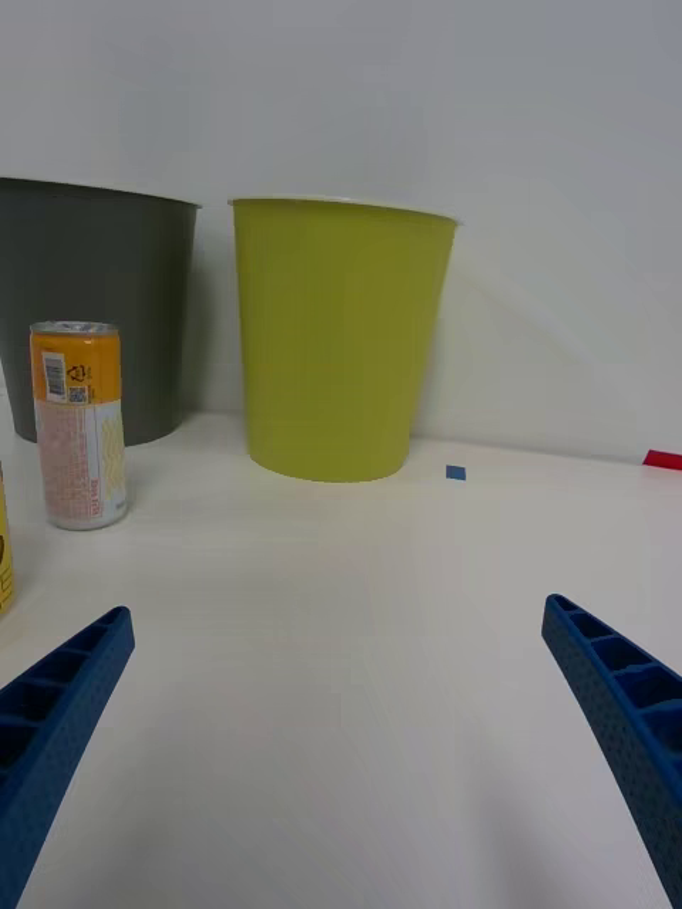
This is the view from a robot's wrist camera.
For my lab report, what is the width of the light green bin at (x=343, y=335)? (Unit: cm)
Approximately 17.1 centimetres.
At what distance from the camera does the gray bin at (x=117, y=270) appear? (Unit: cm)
Approximately 47.3 centimetres.
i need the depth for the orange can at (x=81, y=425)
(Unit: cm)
Approximately 34.7 centimetres.
